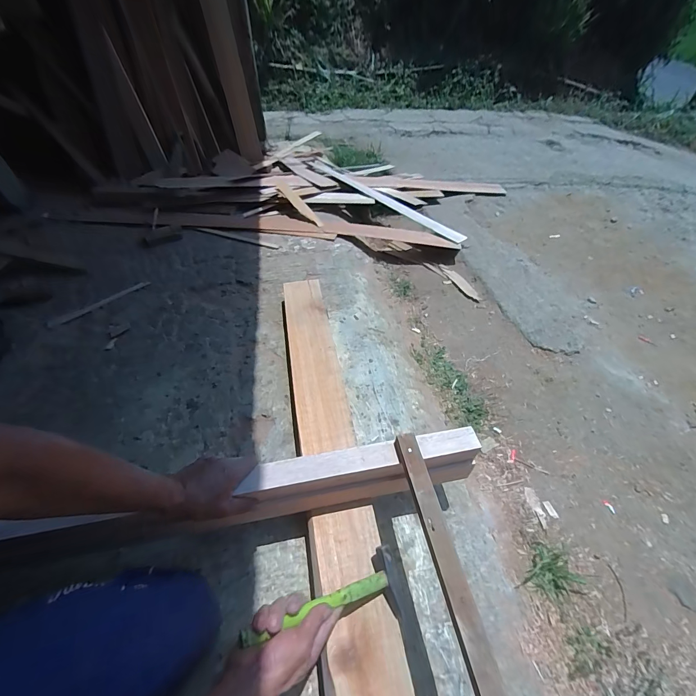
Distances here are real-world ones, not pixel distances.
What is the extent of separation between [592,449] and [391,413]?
0.541m

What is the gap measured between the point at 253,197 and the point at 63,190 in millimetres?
826

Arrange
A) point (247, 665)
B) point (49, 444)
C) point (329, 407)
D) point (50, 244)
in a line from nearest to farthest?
point (49, 444), point (247, 665), point (329, 407), point (50, 244)

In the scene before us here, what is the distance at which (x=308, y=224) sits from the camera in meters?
1.443

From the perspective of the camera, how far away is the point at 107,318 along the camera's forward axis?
42.23 inches

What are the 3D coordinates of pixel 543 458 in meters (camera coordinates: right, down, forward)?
(0.496, 0.281, 0.866)

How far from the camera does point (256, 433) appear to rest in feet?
2.631

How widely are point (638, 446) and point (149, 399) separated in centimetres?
126.8

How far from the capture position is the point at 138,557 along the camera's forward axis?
610 mm

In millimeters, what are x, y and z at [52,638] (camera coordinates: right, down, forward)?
(-320, 315, 370)

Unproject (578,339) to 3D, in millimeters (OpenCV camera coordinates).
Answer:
(769, -29, 1136)

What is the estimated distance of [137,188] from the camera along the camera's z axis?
4.922ft

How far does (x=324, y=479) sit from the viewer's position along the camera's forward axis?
0.549m

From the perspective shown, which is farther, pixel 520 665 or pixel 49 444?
pixel 520 665

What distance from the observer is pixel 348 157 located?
2.182 meters

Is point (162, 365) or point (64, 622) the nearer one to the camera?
point (64, 622)

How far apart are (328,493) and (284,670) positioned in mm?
239

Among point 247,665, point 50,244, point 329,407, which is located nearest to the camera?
point 247,665

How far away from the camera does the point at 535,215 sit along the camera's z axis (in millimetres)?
1852

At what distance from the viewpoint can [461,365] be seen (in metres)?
1.074

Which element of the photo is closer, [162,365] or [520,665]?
[520,665]

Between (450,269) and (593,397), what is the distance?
2.287 ft

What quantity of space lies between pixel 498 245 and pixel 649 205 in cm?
121.8
